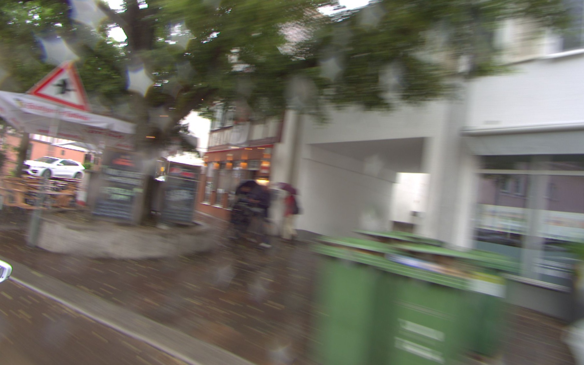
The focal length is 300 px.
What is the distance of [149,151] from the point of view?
249 inches

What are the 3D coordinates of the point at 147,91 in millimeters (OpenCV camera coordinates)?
(-3083, -2013, 6352)

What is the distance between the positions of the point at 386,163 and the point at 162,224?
8166 mm

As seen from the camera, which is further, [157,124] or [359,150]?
[359,150]

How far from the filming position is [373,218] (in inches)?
483

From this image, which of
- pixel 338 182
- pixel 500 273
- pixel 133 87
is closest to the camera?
pixel 500 273

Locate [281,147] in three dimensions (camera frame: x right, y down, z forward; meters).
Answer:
(-0.41, -1.39, 10.16)

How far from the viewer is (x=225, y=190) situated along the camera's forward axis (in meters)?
12.7

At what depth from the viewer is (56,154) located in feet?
80.2

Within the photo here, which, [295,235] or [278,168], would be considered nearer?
[295,235]

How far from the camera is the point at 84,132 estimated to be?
942cm

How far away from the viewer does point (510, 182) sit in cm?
1014

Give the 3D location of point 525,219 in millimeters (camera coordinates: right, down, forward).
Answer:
(4436, 536, 5728)

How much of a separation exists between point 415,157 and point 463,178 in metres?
3.18

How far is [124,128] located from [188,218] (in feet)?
8.32

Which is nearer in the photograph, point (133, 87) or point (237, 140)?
point (133, 87)

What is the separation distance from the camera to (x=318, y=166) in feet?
33.4

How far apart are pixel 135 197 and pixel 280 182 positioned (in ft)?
17.6

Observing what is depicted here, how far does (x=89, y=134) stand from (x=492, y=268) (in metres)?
11.1

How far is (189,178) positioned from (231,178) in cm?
592

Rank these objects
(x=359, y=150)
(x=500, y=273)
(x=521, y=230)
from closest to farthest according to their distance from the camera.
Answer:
(x=500, y=273) < (x=521, y=230) < (x=359, y=150)

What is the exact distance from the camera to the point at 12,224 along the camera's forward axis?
6510 mm

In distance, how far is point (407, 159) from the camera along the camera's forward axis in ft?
32.5
